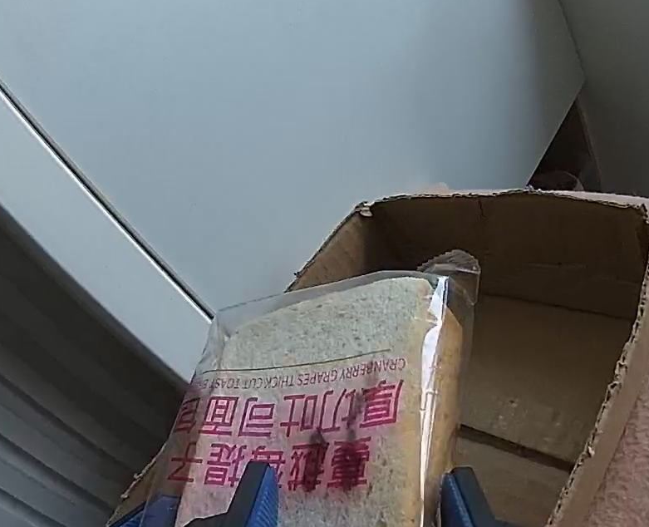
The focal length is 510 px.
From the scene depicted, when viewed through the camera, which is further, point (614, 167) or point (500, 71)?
point (614, 167)

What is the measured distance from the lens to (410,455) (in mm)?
107

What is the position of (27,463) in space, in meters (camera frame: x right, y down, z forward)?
(-0.246, 0.152, 0.344)

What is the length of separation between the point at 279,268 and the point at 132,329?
4.27 inches

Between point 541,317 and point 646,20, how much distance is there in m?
0.542

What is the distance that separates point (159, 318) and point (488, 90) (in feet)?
1.272

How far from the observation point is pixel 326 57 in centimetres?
34.6

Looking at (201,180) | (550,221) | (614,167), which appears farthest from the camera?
(614,167)

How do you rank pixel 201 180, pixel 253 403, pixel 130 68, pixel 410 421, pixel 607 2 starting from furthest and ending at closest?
pixel 607 2 → pixel 201 180 → pixel 130 68 → pixel 253 403 → pixel 410 421

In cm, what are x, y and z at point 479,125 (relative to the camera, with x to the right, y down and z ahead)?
(14.8, -14.0, 47.6)

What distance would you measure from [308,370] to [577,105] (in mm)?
712

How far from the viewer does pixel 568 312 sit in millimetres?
229

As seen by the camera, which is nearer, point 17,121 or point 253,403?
point 253,403

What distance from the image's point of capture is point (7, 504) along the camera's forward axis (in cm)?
33.1

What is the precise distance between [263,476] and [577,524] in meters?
0.115

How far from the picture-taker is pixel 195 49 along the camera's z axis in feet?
0.919

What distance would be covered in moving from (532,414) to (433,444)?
113mm

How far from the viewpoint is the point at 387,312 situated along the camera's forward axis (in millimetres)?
141

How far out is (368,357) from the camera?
13.2cm

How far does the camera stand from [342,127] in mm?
361

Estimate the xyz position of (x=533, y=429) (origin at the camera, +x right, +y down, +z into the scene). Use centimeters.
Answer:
(8.8, 6.8, 19.4)

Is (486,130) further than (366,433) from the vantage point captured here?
Yes

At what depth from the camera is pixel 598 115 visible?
67.1 cm
